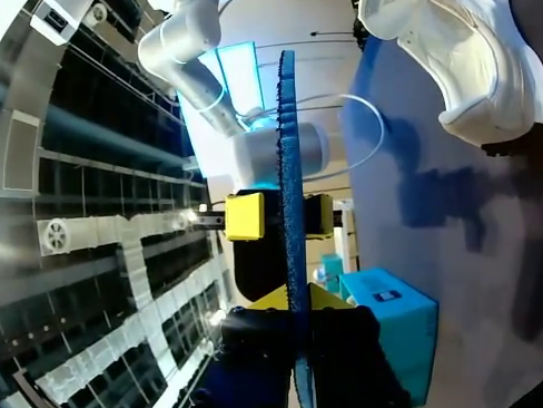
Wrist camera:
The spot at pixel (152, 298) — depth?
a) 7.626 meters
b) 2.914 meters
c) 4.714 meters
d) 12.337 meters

c)

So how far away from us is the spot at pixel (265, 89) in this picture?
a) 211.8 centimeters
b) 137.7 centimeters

a)

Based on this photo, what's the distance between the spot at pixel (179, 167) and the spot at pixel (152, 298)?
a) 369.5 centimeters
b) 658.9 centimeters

a)

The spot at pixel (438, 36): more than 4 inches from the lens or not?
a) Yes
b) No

a)

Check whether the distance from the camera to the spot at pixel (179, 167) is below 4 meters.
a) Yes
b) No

b)

